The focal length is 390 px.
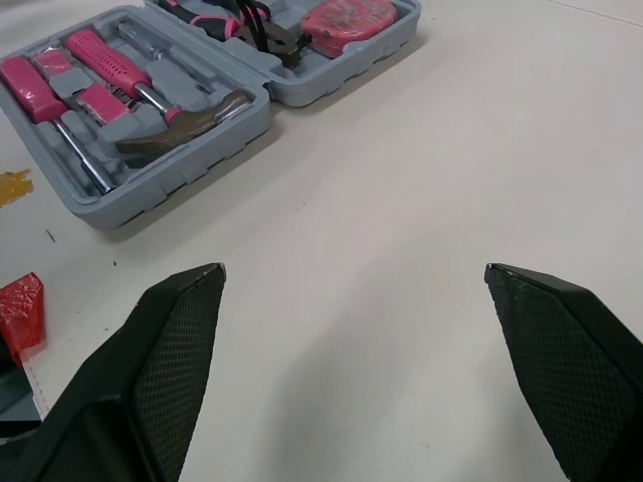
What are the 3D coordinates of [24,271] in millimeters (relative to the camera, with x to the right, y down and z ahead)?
(-144, 15, 188)

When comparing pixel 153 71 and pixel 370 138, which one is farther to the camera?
pixel 153 71

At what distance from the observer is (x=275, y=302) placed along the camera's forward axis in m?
0.16

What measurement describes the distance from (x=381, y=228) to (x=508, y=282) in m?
0.09

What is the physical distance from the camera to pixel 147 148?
0.660 ft

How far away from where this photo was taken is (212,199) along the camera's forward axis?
0.636 ft

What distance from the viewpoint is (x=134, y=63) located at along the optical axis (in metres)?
0.26

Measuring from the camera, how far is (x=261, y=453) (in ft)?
0.41

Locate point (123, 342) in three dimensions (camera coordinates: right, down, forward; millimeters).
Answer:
(-33, 17, 64)

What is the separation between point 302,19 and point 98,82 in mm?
141

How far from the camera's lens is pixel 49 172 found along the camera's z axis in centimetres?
20.2

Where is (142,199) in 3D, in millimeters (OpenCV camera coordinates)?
(-87, -20, 189)

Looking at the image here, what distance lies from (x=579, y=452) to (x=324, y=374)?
8.5 cm

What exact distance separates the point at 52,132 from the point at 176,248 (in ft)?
0.43

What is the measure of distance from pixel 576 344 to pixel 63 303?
7.55 inches

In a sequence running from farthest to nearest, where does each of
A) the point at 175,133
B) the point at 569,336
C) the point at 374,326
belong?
the point at 175,133 → the point at 374,326 → the point at 569,336

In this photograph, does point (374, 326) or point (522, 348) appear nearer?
point (522, 348)

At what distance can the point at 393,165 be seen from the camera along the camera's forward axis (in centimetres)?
19.3

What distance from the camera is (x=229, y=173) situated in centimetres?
20.3

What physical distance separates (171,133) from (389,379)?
162 mm

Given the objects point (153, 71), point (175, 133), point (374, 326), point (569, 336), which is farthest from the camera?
point (153, 71)

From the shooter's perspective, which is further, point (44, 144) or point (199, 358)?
point (44, 144)

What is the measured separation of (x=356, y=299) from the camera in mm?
153
